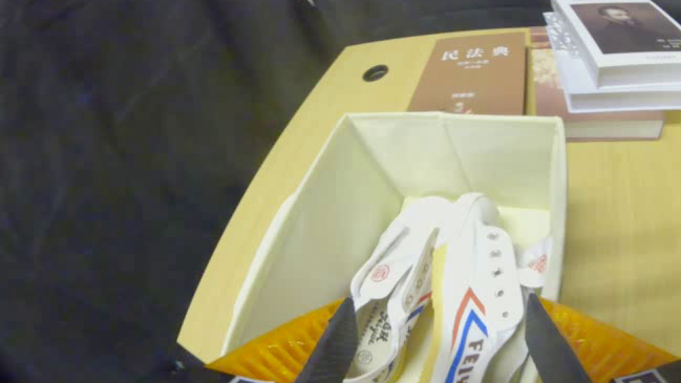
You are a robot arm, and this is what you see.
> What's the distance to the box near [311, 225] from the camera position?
Around 287 millimetres.
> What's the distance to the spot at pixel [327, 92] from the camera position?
Around 695 millimetres.
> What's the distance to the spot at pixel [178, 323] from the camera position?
Around 660 millimetres.
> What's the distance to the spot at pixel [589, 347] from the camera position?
Around 80 millimetres.
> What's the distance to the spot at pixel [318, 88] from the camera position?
Around 725 millimetres.
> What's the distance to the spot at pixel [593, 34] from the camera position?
Around 303 millimetres.
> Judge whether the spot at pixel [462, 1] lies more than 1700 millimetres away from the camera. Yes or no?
No.
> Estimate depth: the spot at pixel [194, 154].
Around 716 millimetres.
